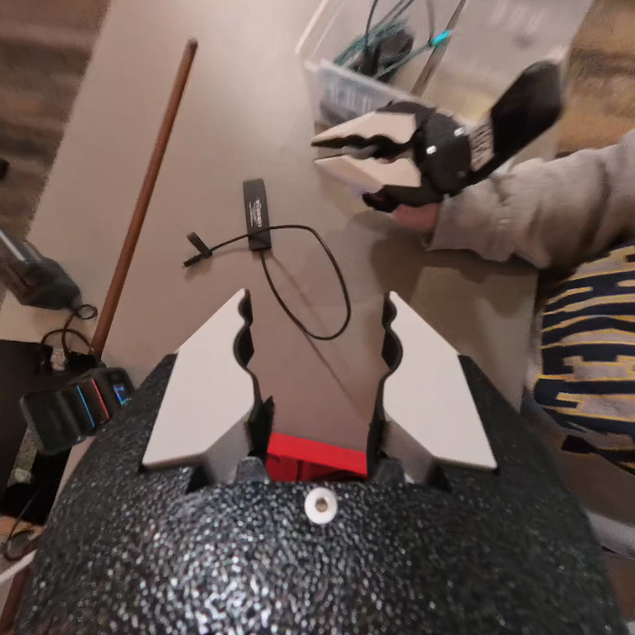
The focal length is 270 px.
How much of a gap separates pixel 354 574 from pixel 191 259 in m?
0.42

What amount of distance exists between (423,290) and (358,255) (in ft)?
0.34

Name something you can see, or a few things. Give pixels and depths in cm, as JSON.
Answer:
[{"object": "beige table", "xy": [223, 102], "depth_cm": 43.5}, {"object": "black USB hub", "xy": [257, 213], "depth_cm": 39.8}, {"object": "black charger box", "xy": [77, 404], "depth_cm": 33.0}, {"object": "brown rod", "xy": [146, 192], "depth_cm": 42.2}]

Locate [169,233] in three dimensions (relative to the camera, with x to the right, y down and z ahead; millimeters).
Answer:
(-226, -128, 411)

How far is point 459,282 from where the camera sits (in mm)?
375

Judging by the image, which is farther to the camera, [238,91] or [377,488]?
[238,91]

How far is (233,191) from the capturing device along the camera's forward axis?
41.4 cm

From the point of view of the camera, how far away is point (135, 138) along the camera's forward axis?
0.44m

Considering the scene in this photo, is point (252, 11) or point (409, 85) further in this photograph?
point (252, 11)

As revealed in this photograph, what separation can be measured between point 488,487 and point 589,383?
14.20 inches

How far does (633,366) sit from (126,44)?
84.4cm

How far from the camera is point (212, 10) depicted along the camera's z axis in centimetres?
45.9

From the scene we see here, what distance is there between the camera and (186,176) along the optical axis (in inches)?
16.62

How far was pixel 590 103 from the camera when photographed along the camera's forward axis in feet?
3.76

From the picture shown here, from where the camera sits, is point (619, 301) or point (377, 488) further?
point (619, 301)

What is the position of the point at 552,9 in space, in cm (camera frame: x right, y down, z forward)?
(28.9, -37.9, 33.2)

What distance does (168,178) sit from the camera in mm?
423

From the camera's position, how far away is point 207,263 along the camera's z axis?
40.1 cm
